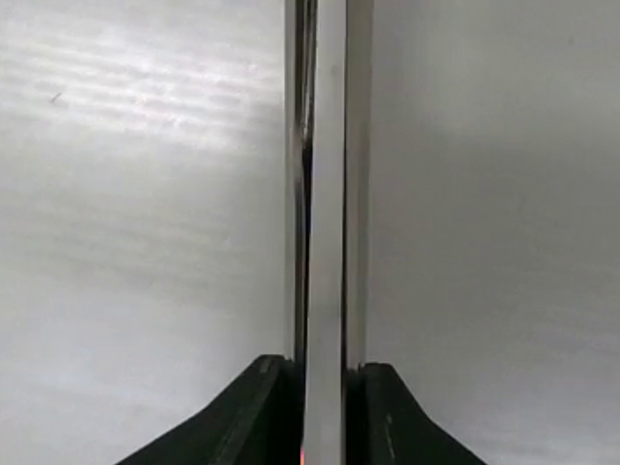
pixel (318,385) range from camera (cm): 16.9
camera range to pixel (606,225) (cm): 15.6
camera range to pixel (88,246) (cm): 16.6
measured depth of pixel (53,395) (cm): 17.6
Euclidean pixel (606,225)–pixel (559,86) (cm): 3.4
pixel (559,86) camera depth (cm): 15.0
